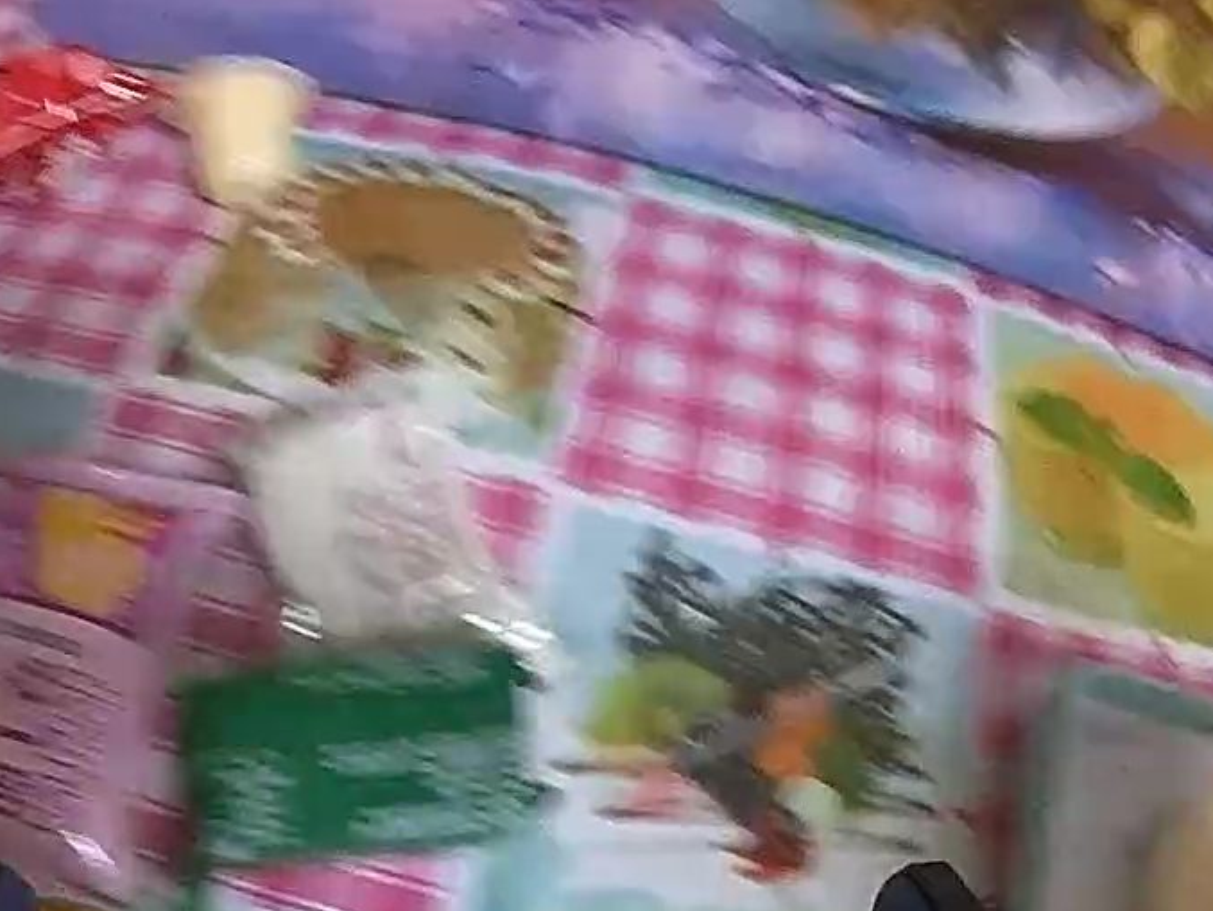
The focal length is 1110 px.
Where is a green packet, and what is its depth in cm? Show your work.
Pixel: (326, 750)
Opposite edges: (180, 771), (526, 734)
Size in pixels = sqrt((526 - 180)^2 + (771 - 734)^2) = 348 px
Actual size: about 7.2 cm
Distance from the camera = focal length * actual size / size in pixels = 1110 * 7.2 / 348 = 23.0 cm
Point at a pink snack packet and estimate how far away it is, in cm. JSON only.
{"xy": [27, 766], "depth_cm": 20.8}
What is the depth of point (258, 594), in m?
0.267
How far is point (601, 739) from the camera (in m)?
0.253
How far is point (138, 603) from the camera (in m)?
0.231
